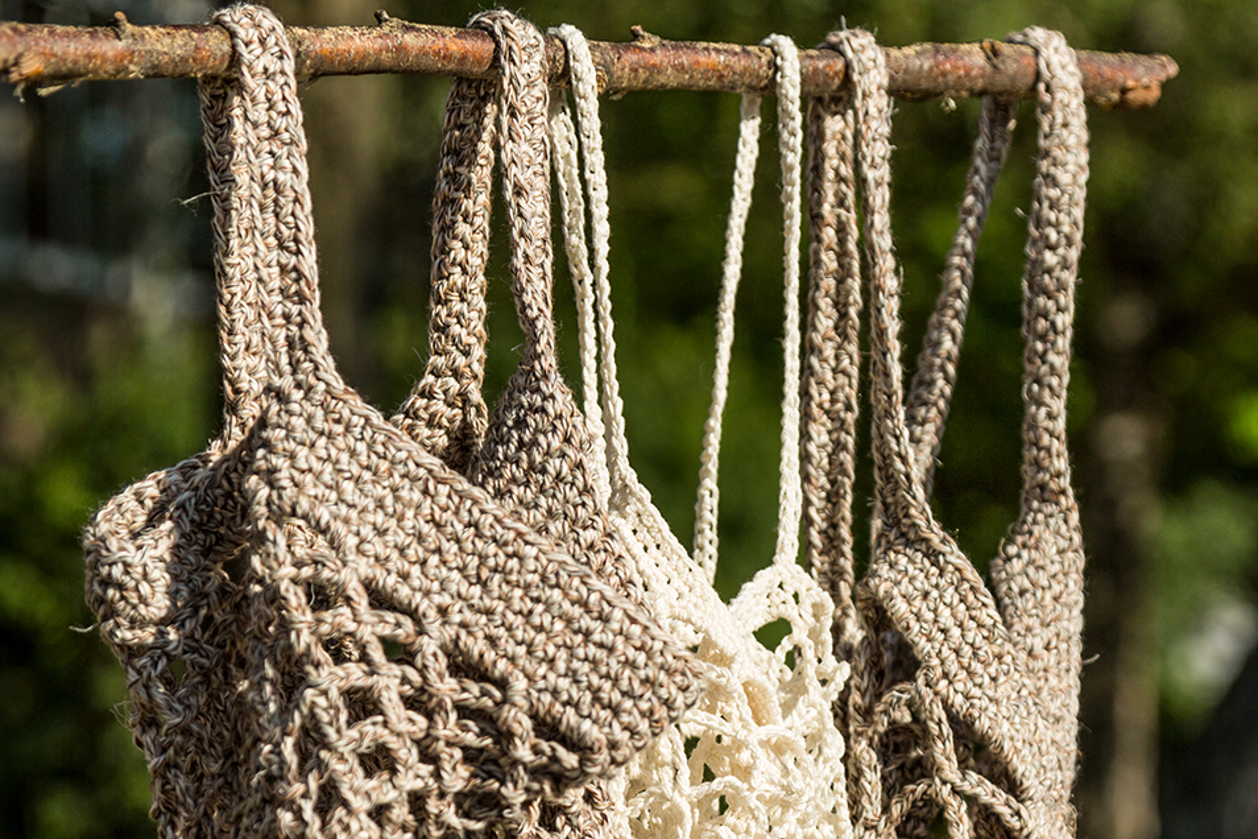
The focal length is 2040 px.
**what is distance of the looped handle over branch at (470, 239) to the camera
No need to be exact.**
38 in

